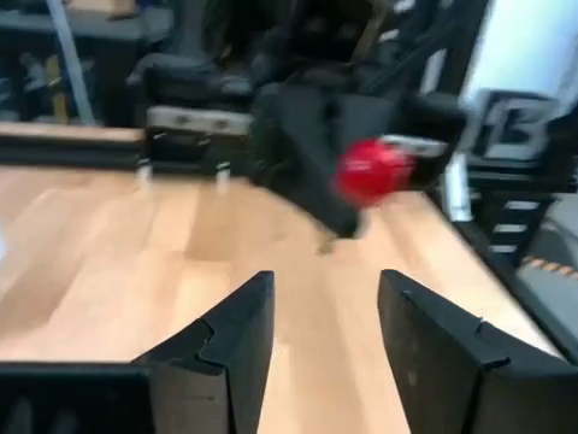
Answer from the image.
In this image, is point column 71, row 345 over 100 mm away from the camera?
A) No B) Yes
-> B) Yes
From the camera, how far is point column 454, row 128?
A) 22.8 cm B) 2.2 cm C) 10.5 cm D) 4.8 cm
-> A) 22.8 cm
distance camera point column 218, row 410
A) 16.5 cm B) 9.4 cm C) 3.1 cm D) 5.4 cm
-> D) 5.4 cm
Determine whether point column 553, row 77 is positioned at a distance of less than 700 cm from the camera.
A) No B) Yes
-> B) Yes
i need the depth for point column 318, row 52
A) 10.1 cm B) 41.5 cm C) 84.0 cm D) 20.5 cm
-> D) 20.5 cm
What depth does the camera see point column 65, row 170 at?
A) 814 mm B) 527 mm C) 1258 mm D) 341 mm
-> B) 527 mm
